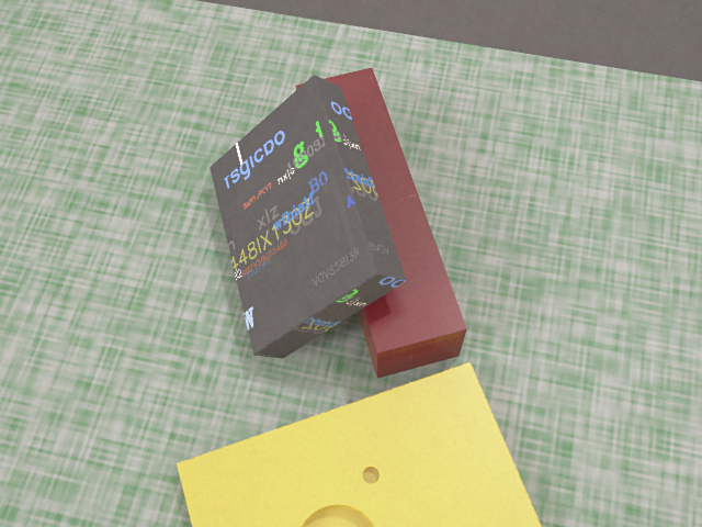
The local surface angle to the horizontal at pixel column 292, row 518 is 0°.
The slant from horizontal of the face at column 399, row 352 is 89°.
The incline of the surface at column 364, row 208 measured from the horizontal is 48°.
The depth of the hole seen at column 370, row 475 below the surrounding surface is 0.003 m.
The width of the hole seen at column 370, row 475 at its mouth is 0.007 m.
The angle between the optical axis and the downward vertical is 26°.
